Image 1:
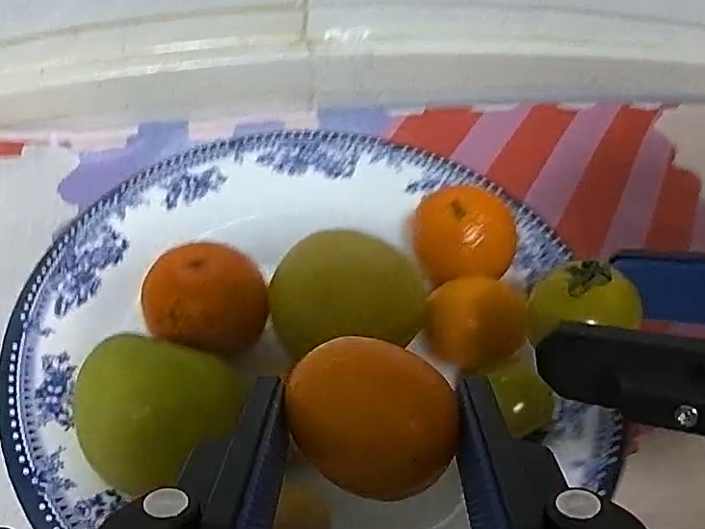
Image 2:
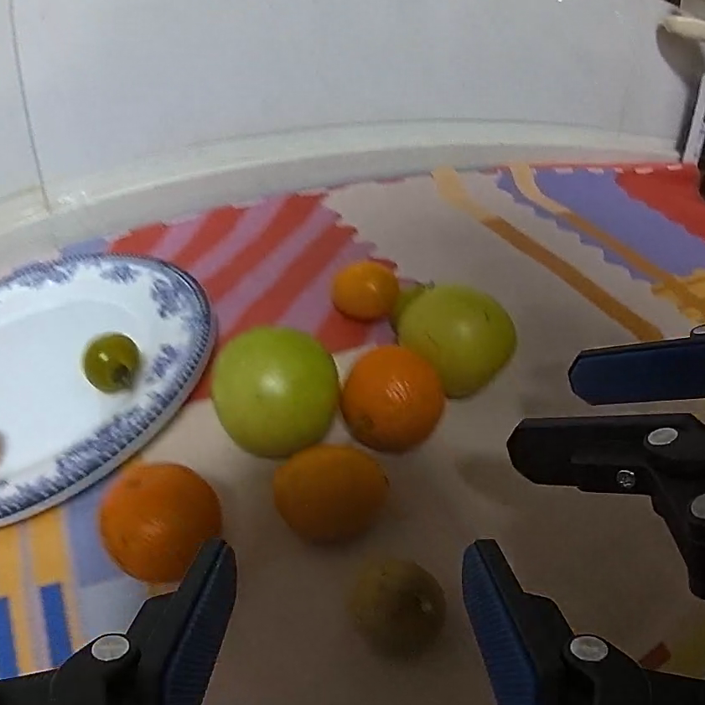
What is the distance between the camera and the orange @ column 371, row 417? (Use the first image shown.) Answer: In camera coordinates, the orange @ column 371, row 417 has a depth of 10.4 cm.
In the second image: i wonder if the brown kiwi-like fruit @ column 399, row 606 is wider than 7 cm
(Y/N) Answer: N
